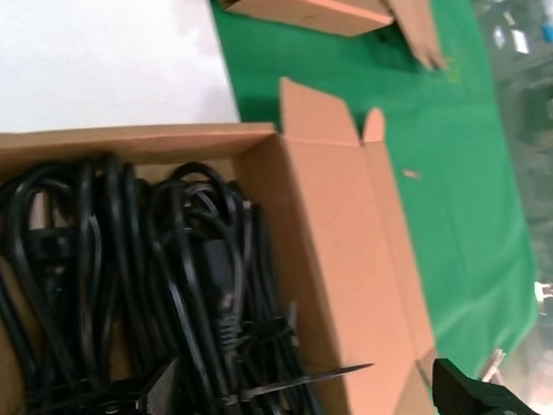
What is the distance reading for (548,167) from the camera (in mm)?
3214

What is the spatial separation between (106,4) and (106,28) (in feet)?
0.056

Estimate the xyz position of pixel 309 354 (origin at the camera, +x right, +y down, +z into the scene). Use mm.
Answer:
(22, 98, 255)

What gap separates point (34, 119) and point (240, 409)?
0.189 meters

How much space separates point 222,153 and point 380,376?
209mm

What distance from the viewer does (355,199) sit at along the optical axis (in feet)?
1.132

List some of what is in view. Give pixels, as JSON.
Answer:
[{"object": "cords", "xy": [147, 283]}]

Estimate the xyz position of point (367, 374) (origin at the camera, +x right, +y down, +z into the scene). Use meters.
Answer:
(0.066, 0.121, 0.274)

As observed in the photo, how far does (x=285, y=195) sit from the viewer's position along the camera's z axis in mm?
255

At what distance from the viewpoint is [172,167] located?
0.822 ft

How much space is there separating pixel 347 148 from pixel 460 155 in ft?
0.915

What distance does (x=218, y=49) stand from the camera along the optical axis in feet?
0.987

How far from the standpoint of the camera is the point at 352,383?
250 millimetres

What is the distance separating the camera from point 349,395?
24.3 cm

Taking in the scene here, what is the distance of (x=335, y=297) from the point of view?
256mm

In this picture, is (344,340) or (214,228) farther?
(344,340)

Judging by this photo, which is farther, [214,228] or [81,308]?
[214,228]

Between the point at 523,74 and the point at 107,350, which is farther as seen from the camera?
the point at 523,74
